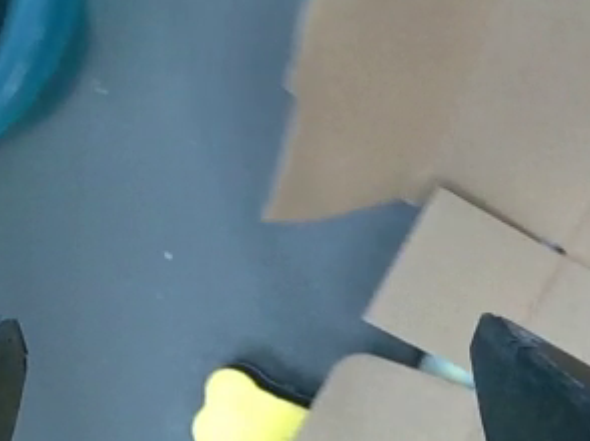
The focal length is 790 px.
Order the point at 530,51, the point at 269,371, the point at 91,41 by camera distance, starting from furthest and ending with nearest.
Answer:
the point at 91,41 > the point at 269,371 > the point at 530,51

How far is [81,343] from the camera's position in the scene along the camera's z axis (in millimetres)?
360

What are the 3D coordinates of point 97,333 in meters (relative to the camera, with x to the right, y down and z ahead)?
(-0.092, 0.053, 0.359)

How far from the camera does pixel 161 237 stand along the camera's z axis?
0.352 m

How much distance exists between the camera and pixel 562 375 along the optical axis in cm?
11.3

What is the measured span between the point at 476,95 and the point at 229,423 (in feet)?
0.537

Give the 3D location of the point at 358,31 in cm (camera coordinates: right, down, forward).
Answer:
(1.8, -5.5, 23.2)

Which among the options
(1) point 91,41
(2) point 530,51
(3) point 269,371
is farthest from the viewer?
(1) point 91,41

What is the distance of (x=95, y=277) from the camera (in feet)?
1.179

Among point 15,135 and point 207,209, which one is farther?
point 15,135

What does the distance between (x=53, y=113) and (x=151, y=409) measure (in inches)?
5.79

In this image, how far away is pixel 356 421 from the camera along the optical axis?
0.310 meters

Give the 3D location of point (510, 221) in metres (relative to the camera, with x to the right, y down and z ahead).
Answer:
(0.084, 0.001, 0.314)

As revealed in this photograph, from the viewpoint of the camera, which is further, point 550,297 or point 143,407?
point 143,407

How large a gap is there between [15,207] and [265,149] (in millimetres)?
129

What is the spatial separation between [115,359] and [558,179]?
0.676ft

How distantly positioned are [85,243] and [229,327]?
0.265 feet

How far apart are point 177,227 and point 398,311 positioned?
0.110 meters

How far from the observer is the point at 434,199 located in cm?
30.5

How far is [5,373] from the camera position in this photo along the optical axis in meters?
0.137

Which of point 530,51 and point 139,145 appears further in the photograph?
point 139,145

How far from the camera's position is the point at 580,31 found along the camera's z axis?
302 mm

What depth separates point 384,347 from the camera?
325mm
